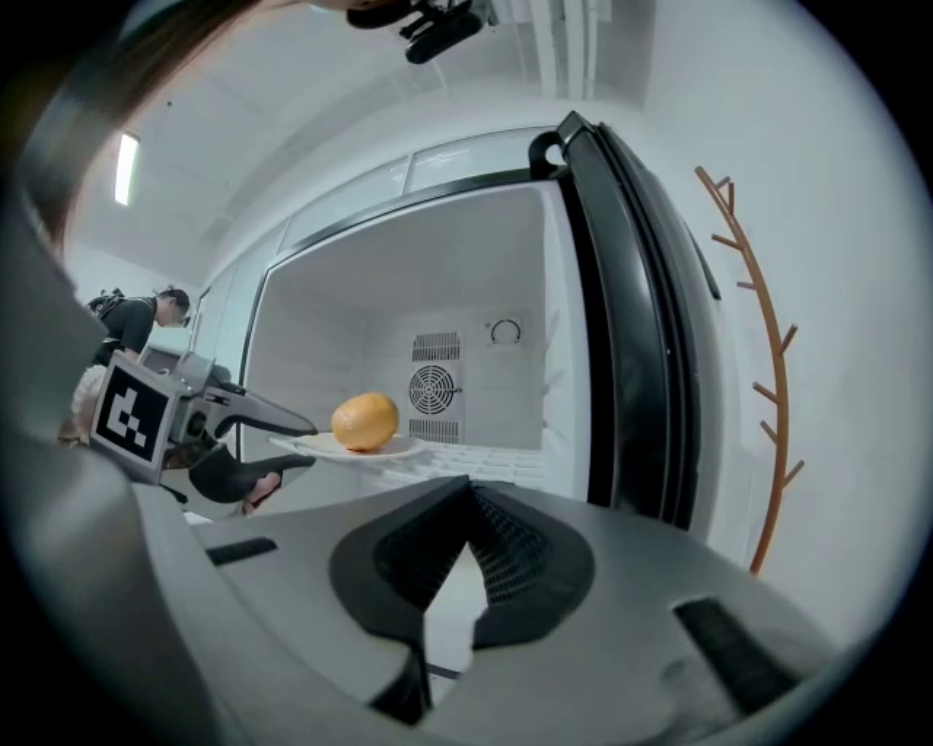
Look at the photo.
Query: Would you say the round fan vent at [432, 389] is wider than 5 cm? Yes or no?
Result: Yes.
